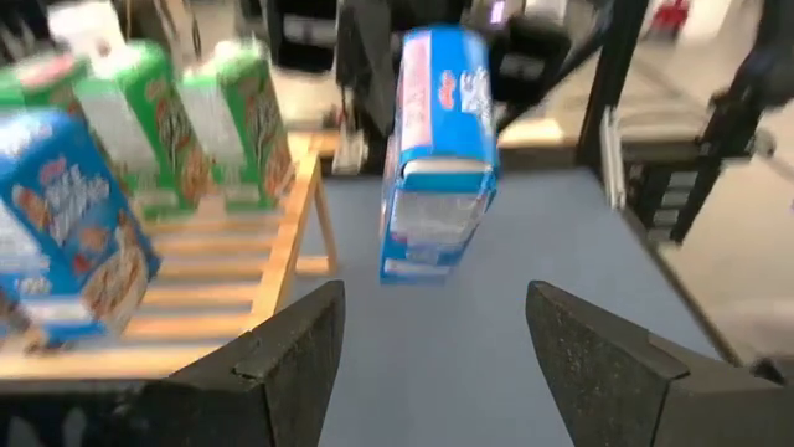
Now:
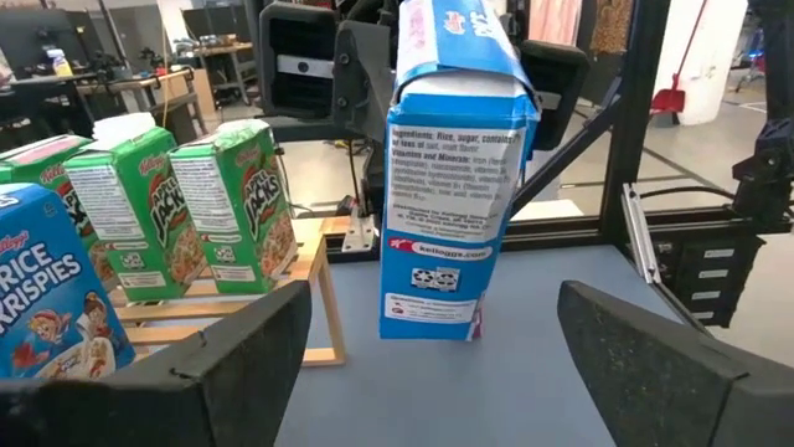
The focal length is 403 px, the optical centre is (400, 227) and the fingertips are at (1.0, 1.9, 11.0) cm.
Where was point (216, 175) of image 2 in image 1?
[222, 104]
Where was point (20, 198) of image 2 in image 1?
[53, 127]
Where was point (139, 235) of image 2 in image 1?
[151, 156]
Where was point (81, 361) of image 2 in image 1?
[122, 267]
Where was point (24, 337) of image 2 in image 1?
[78, 246]
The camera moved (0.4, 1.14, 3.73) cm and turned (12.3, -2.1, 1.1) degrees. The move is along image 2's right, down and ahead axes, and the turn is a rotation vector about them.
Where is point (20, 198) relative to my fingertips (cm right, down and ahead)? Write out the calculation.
Match in image 1: (53, 127)
Lens distortion: small
Corrected for the turn = (53, 127) rotated by (-12.3, 2.1, -1.1) degrees = (86, 223)
Parallax in x = 86 - 20 = 66 px
Pixels from centre = 86 - 400 = -314 px
Depth = (focal length * move right - pixels from centre * move ahead) / parallax = (403 * 0.4 - (-314) * 3.73) / 66 = (161.2 - (-1171.22)) / 66 = 1332.42 / 66 = 20.2 cm
Right of the camera ~ -19.3 cm
Down from the camera ~ -1.5 cm
From the fingertips = (right, down, depth) - fingertips = (-19.3, -1.5, 20.2) - (1.0, 1.9, 11.0) = (-20.3, -3.4, 9.2) cm
Is that point where the fingertips would close? no
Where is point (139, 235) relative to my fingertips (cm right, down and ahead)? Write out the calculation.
Match in image 1: (151, 156)
Lens distortion: small
Corrected for the turn = (151, 156) rotated by (-12.3, 2.1, -1.1) degrees = (174, 248)
Parallax in x = 174 - 139 = 35 px
Pixels from centre = 174 - 400 = -226 px
Depth = (focal length * move right - pixels from centre * move ahead) / parallax = (403 * 0.4 - (-226) * 3.73) / 35 = (161.2 - (-842.98)) / 35 = 1004.18 / 35 = 28.7 cm
Right of the camera ~ -18.8 cm
Down from the camera ~ 0.6 cm
From the fingertips = (right, down, depth) - fingertips = (-18.8, 0.6, 28.7) - (1.0, 1.9, 11.0) = (-19.8, -1.3, 17.7) cm
Is that point where the fingertips would close? no
